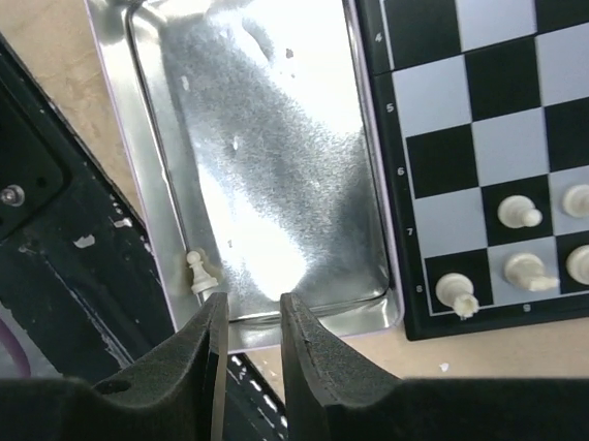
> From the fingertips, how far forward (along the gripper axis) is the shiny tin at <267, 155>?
That'd be 11.6 cm.
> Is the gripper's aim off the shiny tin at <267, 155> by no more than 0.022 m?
No
